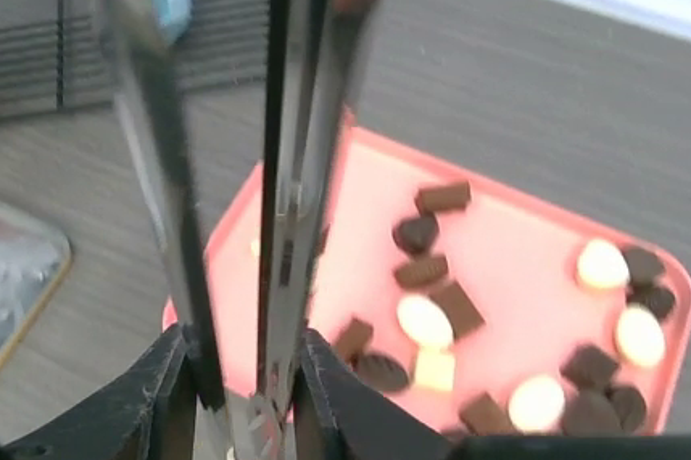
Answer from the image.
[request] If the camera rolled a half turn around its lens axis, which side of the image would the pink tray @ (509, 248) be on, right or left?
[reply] Left.
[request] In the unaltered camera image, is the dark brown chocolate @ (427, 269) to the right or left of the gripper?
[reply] Right.
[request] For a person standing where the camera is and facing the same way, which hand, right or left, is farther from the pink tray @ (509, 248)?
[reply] Left.
